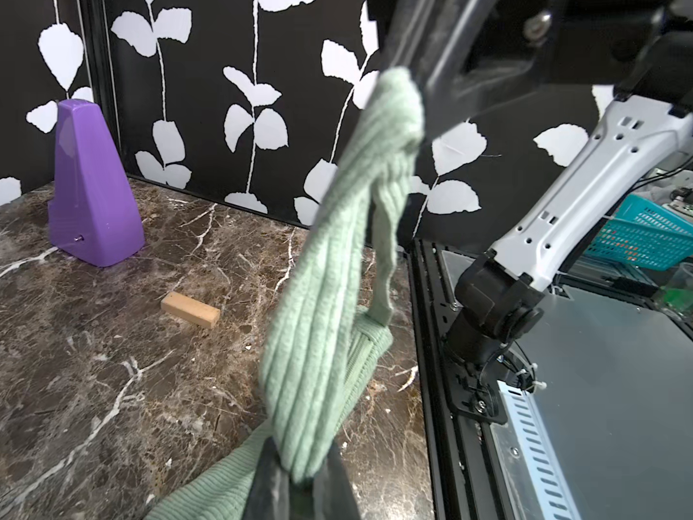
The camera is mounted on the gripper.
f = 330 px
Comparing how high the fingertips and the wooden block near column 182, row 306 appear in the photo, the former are lower.
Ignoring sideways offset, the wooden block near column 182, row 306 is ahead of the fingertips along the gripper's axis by 304 mm.
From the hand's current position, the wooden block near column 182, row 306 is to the left.
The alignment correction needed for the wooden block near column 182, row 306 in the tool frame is 159 mm left and 153 mm down.
